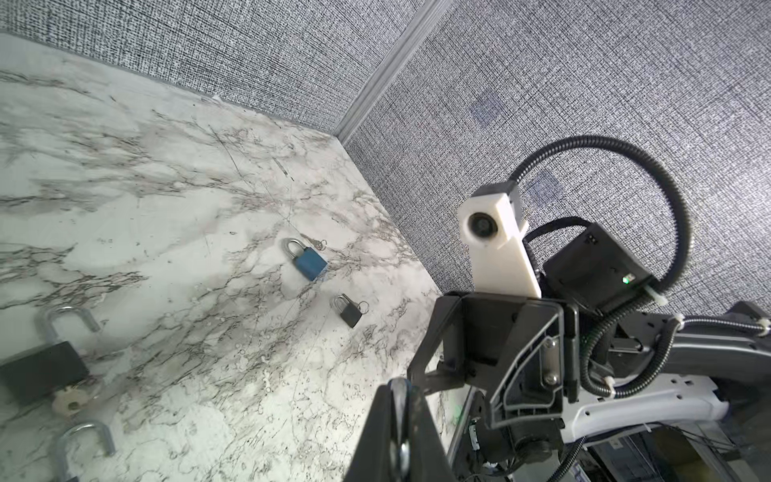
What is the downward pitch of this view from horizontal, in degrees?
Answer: 28°
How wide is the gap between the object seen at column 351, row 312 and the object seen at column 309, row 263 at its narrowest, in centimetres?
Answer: 4.6 centimetres
